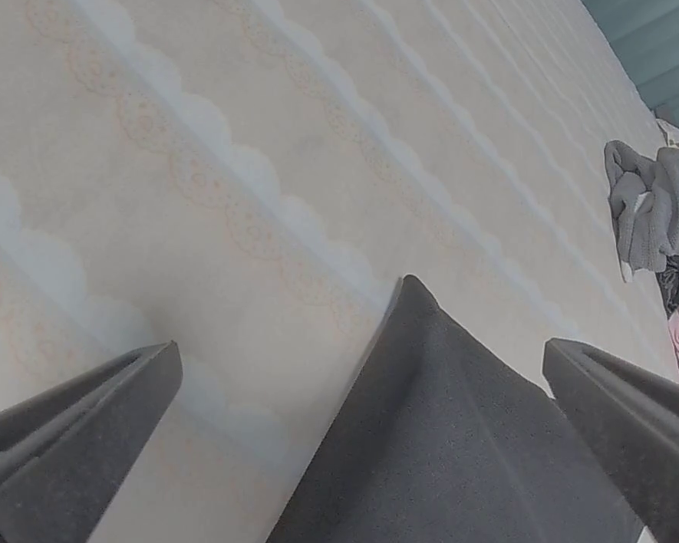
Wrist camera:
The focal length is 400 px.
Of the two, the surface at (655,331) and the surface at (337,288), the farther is the surface at (655,331).
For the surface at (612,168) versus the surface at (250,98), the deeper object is the surface at (612,168).
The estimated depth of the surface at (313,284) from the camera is 16.5 centimeters.
